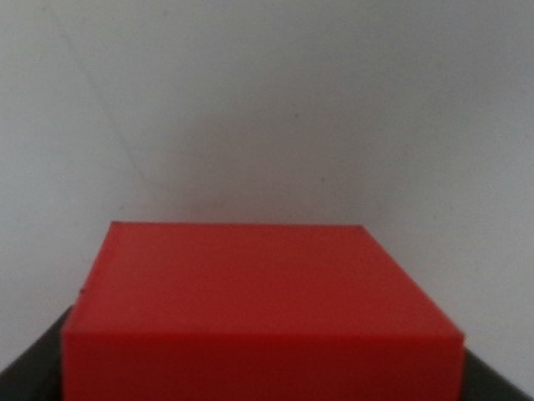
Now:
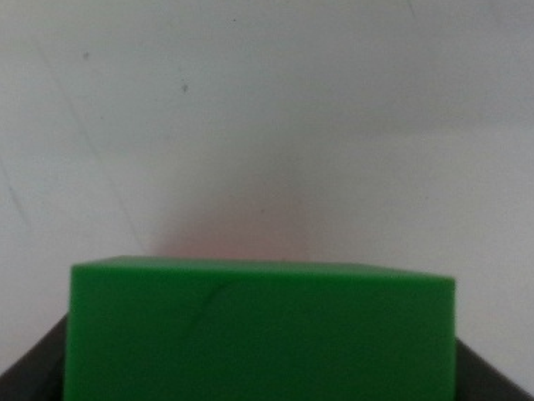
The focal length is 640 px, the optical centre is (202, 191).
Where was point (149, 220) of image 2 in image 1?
[147, 131]
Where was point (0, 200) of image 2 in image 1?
out of view
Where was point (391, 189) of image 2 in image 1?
[479, 82]
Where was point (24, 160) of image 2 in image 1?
out of view
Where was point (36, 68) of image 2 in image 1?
out of view
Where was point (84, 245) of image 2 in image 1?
[63, 165]
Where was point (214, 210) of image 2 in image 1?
[234, 116]
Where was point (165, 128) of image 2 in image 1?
[164, 1]
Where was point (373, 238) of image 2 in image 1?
[446, 150]
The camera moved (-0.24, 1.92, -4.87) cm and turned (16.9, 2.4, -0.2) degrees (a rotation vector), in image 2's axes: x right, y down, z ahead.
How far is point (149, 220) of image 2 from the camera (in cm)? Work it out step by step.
Match in image 1: (147, 131)
Lens distortion: small
Corrected for the turn = (147, 131) rotated by (-16.9, -2.4, 0.2) degrees = (118, 322)
Shift in y = 322 - 220 = 102 px
Pixels from centre = 322 - 191 = 131 px
Depth = (focal length * move down - pixels from centre * move ahead) / shift = (640 * 1.92 - 131 * (-4.87)) / 102 = (1228.8 - (-637.97)) / 102 = 1866.77 / 102 = 18.3 cm
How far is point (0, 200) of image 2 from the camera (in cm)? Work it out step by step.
Match in image 1: out of view, so can't triangulate
Depth by eye ~ 18.1 cm
